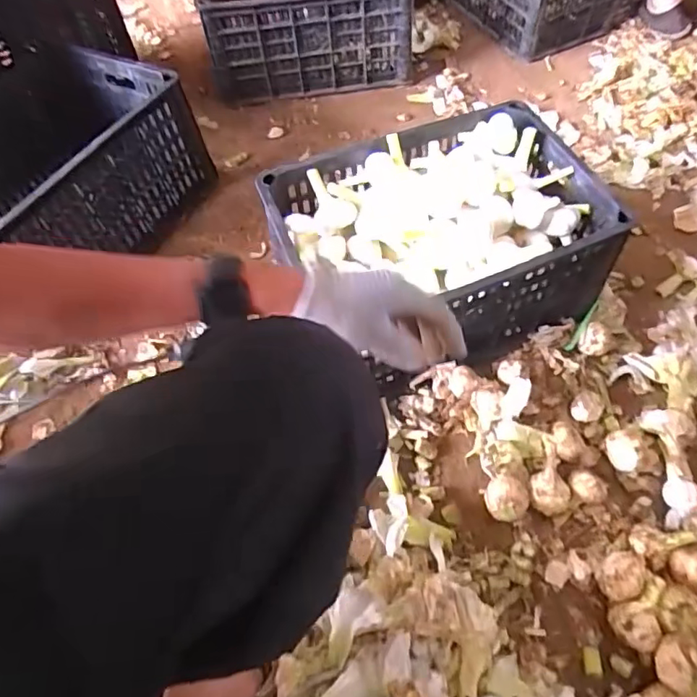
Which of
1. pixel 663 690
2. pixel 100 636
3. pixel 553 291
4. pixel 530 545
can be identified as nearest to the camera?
pixel 100 636

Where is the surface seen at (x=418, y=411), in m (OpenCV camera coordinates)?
(0.105, 0.090, 0.813)

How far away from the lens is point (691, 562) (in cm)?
64.2

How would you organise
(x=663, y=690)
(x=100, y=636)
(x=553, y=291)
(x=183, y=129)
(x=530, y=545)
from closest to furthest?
1. (x=100, y=636)
2. (x=663, y=690)
3. (x=530, y=545)
4. (x=553, y=291)
5. (x=183, y=129)

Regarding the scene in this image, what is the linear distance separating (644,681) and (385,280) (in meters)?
0.548

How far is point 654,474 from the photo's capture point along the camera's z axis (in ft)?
2.430

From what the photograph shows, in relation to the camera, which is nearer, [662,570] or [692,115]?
[662,570]

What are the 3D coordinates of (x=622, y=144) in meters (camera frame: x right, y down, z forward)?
(0.574, -0.427, 1.086)

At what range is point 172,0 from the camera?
4.705 ft

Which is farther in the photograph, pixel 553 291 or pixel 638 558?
pixel 553 291

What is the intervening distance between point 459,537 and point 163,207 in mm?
748

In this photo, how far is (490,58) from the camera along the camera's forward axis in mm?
1282

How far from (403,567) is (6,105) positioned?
41.59 inches

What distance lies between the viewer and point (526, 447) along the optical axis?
756 millimetres

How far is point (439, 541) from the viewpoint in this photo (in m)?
0.695

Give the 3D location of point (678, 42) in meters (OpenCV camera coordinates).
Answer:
(0.769, -0.713, 1.183)

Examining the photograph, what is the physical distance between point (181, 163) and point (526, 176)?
0.623 meters

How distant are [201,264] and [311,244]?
1.352 feet

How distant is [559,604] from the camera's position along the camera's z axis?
2.216ft

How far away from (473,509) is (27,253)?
1.966 feet

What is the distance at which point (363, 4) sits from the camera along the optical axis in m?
1.088

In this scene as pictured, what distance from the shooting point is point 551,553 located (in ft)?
2.289

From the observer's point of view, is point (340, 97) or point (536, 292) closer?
point (536, 292)
